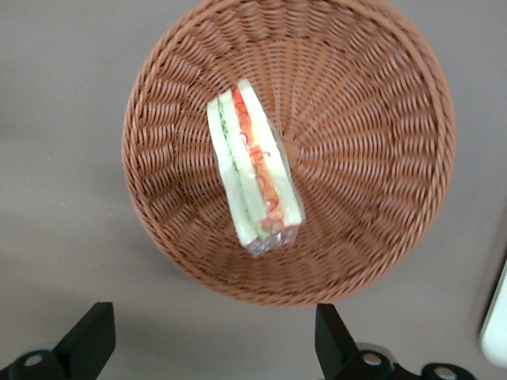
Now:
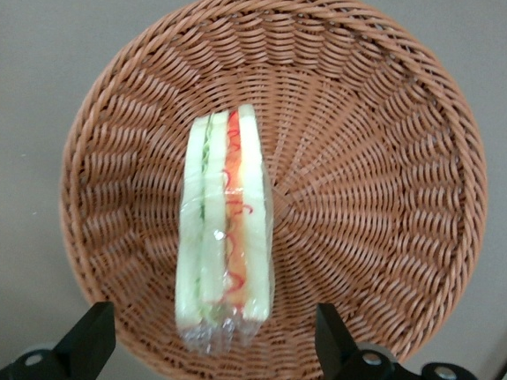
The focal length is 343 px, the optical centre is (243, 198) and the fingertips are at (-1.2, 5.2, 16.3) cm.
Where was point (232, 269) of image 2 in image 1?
[268, 196]
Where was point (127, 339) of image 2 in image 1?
[208, 281]
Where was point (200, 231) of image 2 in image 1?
[238, 178]
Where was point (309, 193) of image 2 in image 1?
[311, 133]
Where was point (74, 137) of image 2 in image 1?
[126, 144]
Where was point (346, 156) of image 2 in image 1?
[331, 95]
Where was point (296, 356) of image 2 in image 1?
[339, 261]
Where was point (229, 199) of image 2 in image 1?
[251, 151]
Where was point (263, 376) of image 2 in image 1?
[317, 282]
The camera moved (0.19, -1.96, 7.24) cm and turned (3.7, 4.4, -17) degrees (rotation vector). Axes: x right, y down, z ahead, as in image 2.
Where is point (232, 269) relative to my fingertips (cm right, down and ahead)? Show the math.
Match in image 1: (268, 196)
Lens distortion: small
Corrected for the turn = (268, 196) rotated by (-3.7, -4.4, 17) degrees = (238, 221)
Disparity in y = 221 − 269 = -48 px
Pixels from centre = 221 − 198 = 23 px
Depth = (focal length × move down − pixels from centre × move ahead) / disparity = (343 × (-1.96) − 23 × 7.24) / (-48) = (-672.28 − 166.52) / (-48) = -838.8 / (-48) = 17.5 cm
Right of the camera = (x − centre x) × depth / focal length = (232 − 243) × 17.5 / 343 = -0.6 cm
Down from the camera = (y − centre y) × depth / focal length = (269 − 198) × 17.5 / 343 = 3.6 cm
From the fingertips = (right, down, depth) − fingertips = (-0.6, 3.6, 17.5) − (-1.2, 5.2, 16.3) = (0.6, -1.6, 1.2) cm
Between the fingers? maybe
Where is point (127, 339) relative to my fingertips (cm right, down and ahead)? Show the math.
Match in image 1: (208, 281)
Lens distortion: small
Corrected for the turn = (208, 281) rotated by (-3.7, -4.4, 17) degrees = (154, 287)
Disparity in y = 287 − 339 = -52 px
Pixels from centre = 287 − 198 = 89 px
Depth = (focal length × move down − pixels from centre × move ahead) / disparity = (343 × (-1.96) − 89 × 7.24) / (-52) = (-672.28 − 644.36) / (-52) = -1316.64 / (-52) = 25.3 cm
Right of the camera = (x − centre x) × depth / focal length = (127 − 243) × 25.3 / 343 = -8.6 cm
Down from the camera = (y − centre y) × depth / focal length = (339 − 198) × 25.3 / 343 = 10.4 cm
From the fingertips = (right, down, depth) − fingertips = (-8.6, 10.4, 25.3) − (-1.2, 5.2, 16.3) = (-7.4, 5.2, 9.0) cm
Between the fingers? no
